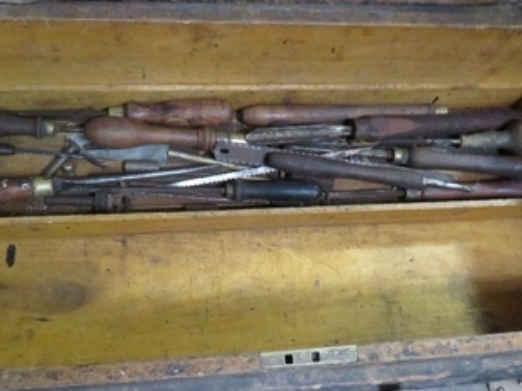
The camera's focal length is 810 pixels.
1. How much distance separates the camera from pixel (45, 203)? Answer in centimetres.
95 cm or so.
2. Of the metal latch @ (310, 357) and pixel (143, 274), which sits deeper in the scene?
My answer is pixel (143, 274).
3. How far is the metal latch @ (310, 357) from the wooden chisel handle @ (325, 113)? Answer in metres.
Straight line: 0.37 m.
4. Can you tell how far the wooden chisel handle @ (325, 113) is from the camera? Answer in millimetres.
Roughly 1006 mm.
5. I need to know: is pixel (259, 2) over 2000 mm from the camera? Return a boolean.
false
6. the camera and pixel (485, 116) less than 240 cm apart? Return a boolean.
true
